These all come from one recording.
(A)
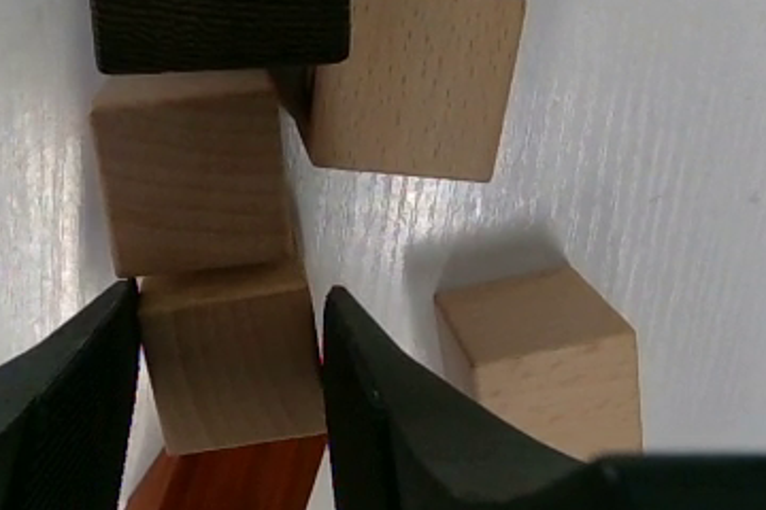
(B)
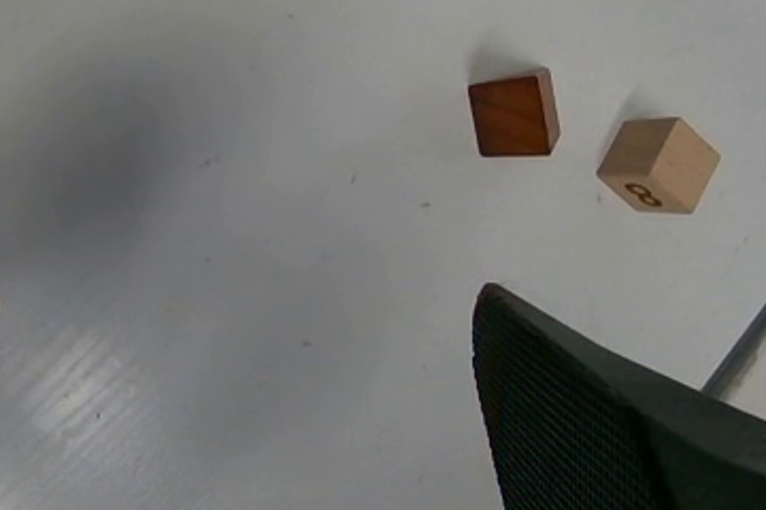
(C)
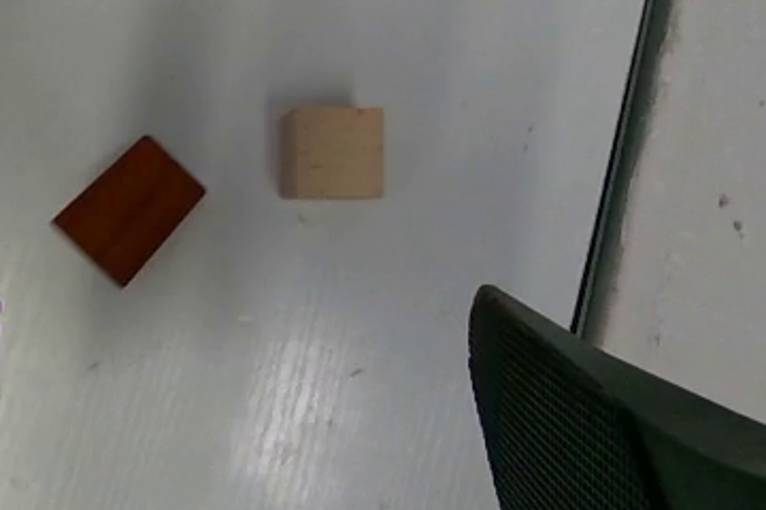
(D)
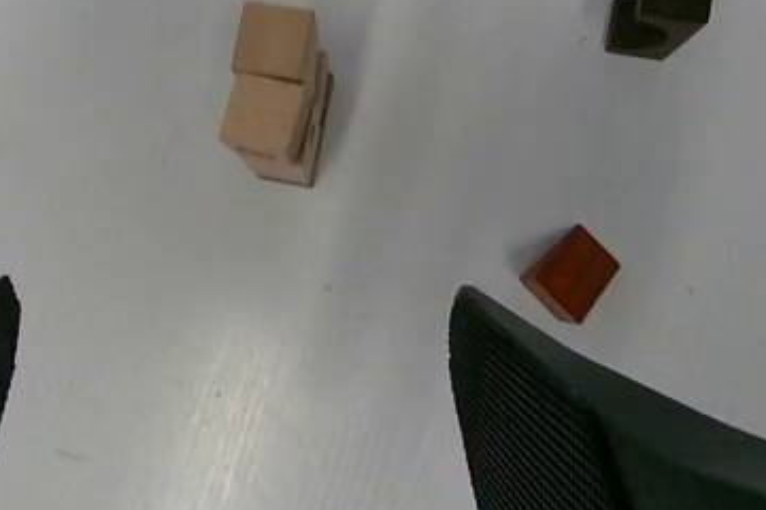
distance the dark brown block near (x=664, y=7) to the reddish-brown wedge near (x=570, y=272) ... 0.127m.
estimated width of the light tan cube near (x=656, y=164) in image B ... 0.040m.
